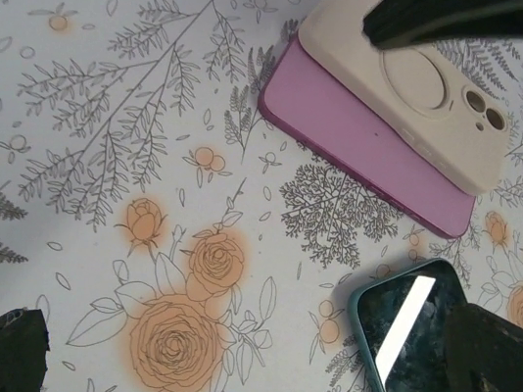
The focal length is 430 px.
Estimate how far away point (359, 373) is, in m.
0.211
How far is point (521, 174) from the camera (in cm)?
28.9
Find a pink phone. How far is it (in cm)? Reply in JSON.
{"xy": [309, 104], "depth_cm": 23.8}
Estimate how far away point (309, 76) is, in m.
0.243
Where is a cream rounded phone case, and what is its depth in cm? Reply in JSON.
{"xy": [445, 116], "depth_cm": 25.5}
